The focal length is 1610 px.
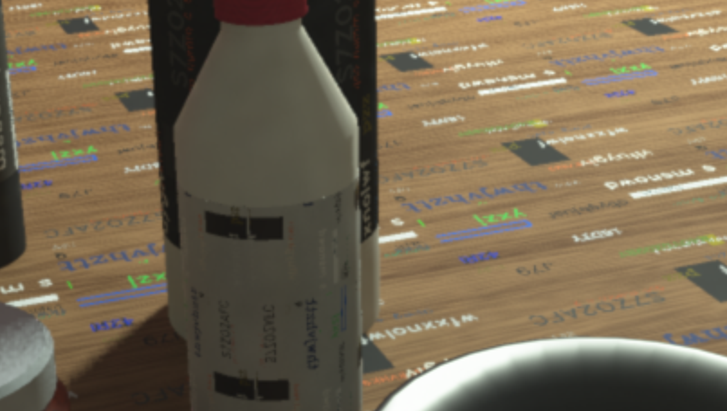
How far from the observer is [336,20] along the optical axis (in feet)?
1.932

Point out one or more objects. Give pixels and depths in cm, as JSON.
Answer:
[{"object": "bottle", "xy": [269, 238], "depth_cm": 51.6}]

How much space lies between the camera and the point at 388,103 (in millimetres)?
906

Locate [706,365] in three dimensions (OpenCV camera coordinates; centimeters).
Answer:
(12.3, 5.7, 59.0)

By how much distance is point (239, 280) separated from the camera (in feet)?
1.716

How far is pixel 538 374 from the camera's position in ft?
1.942

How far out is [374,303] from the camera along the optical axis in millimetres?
655

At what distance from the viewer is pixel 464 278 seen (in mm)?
696

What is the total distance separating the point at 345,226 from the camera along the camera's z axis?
0.530 metres

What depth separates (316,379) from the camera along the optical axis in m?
0.541
